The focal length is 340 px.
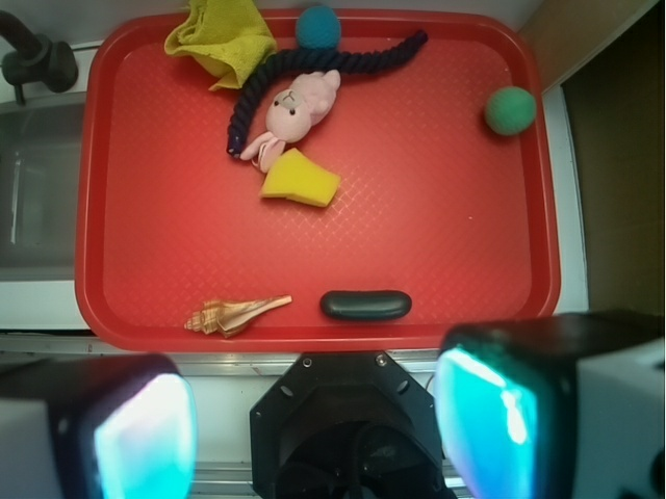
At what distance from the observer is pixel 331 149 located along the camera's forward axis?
301mm

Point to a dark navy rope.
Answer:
[312,68]

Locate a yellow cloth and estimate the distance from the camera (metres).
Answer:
(222, 36), 0.275 metres

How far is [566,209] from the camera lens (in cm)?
30.4

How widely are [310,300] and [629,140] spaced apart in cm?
28.9

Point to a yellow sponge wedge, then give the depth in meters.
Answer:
(299, 181), 0.275 meters

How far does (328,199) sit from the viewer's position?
10.94 inches

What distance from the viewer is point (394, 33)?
12.07 inches

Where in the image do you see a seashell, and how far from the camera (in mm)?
[234,315], 269 mm

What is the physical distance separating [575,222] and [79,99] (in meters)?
0.477

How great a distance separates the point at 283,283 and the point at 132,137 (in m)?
0.188

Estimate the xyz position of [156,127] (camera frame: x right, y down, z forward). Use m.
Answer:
(-0.142, -0.114, 0.299)

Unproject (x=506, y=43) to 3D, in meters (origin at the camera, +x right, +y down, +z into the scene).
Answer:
(0.176, -0.196, 0.300)

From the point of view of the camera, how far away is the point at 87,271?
27.4 centimetres

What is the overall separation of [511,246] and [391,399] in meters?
0.168

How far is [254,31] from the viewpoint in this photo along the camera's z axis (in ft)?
0.918

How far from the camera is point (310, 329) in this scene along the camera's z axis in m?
0.283

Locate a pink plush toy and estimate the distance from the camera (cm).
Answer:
[295, 112], 27.1 cm

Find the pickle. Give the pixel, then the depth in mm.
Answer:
[366,304], 268 mm

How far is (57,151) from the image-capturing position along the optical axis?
299mm
